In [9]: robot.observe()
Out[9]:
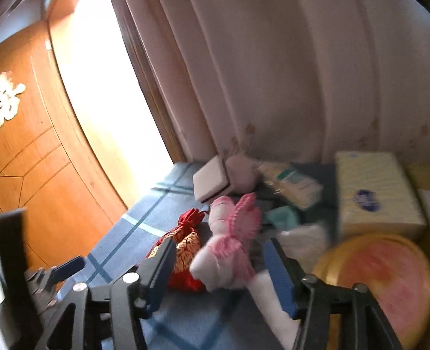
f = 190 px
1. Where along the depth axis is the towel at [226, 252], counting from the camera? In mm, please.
151
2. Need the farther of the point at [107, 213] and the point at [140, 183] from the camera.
point at [140, 183]
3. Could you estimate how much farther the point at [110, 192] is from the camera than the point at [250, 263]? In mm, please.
937
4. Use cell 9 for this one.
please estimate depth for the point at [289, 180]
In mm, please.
220
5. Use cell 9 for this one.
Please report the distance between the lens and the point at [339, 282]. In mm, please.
88
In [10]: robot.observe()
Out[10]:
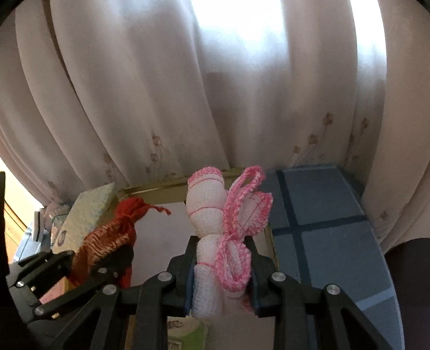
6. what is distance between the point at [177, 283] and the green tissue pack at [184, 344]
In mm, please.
87
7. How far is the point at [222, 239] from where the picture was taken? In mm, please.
93
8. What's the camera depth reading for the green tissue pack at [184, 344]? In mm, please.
96
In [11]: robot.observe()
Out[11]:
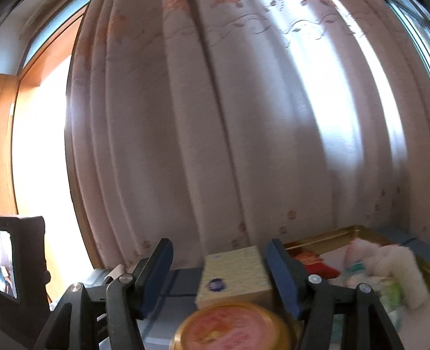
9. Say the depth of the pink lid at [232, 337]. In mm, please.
113
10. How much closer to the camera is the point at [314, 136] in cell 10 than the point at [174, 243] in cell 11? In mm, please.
132
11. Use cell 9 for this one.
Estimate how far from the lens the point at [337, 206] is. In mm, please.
202
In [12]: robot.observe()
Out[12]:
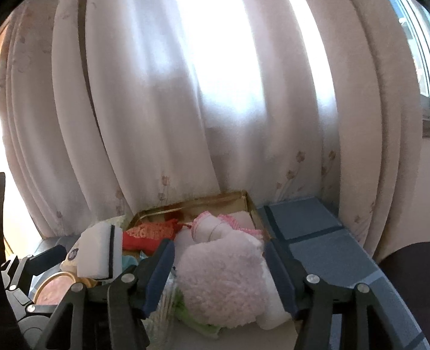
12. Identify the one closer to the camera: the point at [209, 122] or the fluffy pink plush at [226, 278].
fluffy pink plush at [226, 278]
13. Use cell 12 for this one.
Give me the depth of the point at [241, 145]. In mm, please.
293
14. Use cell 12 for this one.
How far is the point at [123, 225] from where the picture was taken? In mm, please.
274
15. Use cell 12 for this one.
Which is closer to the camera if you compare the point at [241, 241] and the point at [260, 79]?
point at [241, 241]
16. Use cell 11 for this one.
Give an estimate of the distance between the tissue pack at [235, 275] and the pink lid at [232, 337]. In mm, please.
105
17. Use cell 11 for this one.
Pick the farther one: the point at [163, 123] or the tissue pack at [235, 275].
point at [163, 123]
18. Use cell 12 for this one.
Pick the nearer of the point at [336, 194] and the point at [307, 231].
point at [307, 231]
